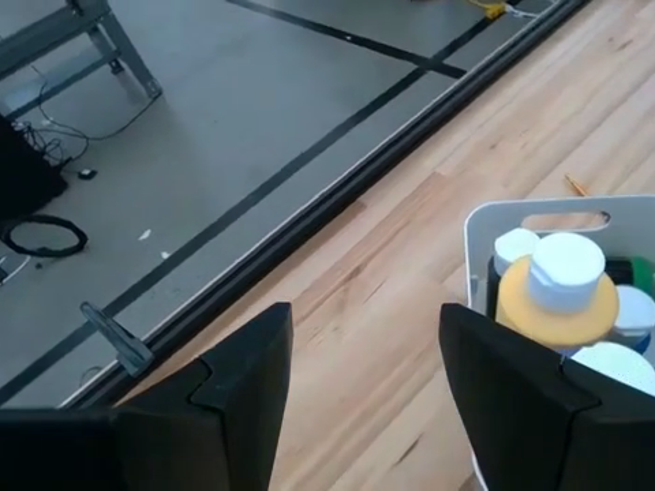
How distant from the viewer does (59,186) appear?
2142 mm

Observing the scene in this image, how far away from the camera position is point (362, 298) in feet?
1.265

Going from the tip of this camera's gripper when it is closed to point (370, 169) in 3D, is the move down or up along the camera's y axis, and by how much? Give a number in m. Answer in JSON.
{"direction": "up", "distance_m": 0.098}

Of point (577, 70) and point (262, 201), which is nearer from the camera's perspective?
point (577, 70)

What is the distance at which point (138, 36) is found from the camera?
3088 millimetres

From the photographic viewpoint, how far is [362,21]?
2.497 metres

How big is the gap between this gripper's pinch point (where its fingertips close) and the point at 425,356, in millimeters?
248

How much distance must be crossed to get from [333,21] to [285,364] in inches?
110.88

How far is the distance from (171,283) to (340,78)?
1.295 meters

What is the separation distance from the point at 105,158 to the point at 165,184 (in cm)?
50.1

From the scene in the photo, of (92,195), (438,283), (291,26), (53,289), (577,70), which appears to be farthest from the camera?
(291,26)

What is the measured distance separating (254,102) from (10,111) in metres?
1.262

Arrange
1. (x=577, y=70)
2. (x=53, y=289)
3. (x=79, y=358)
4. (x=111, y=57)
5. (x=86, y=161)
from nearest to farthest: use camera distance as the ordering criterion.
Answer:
(x=577, y=70) < (x=79, y=358) < (x=53, y=289) < (x=86, y=161) < (x=111, y=57)

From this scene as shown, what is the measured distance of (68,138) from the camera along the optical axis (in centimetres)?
240.2

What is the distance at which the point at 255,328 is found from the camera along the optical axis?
0.294 feet

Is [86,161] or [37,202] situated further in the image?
[86,161]

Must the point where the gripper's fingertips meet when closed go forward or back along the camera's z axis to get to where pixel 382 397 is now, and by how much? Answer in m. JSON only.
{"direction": "forward", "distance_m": 0.218}

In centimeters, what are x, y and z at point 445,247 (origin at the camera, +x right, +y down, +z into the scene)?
(10.6, 0.2, 39.7)

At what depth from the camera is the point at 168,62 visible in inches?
108.49

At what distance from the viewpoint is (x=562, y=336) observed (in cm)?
17.5

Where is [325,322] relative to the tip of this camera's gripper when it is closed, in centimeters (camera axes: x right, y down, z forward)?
(-1.2, 4.6, 26.9)

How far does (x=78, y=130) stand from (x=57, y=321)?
1315 mm

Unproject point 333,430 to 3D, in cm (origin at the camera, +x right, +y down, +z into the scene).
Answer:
(0.5, 13.6, 32.2)

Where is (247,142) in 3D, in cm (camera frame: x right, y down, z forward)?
(-36.7, -47.4, 203.8)

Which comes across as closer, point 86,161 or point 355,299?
point 355,299

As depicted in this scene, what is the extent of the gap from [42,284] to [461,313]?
2040 millimetres

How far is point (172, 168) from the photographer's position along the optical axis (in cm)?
205.1
